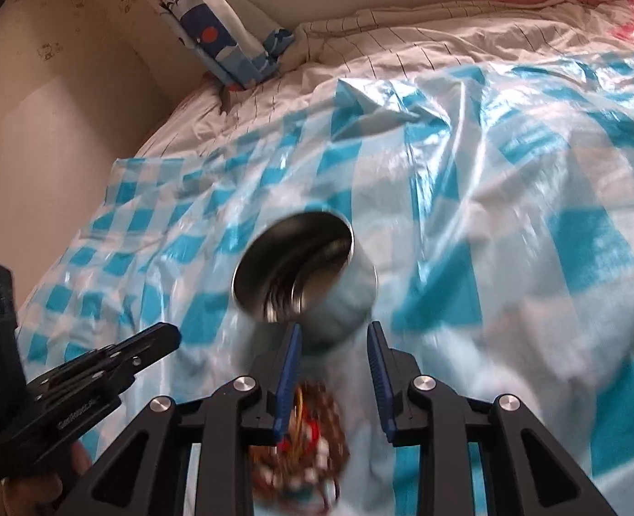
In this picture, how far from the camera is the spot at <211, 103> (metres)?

Roughly 0.71 meters.

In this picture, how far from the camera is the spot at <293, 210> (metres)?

Roughly 0.30 meters.

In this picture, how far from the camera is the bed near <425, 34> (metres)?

Roughly 0.44 meters.

